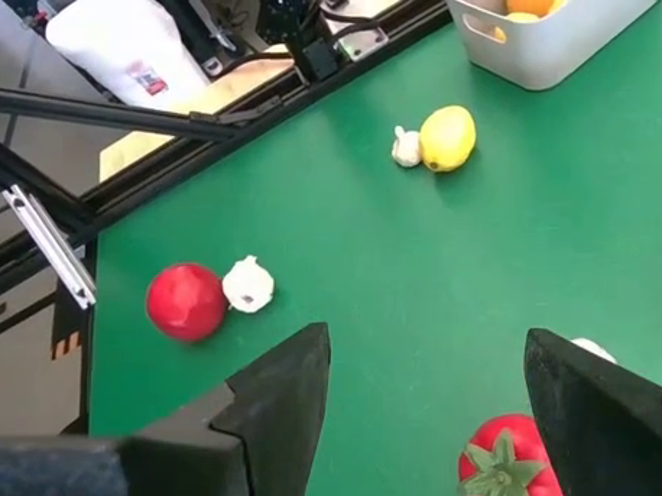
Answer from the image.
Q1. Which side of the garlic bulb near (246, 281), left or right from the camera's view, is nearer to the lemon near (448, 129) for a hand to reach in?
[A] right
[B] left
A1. A

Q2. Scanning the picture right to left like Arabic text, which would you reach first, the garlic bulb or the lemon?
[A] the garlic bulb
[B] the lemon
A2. B

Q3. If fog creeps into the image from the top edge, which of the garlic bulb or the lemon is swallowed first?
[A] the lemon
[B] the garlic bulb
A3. A

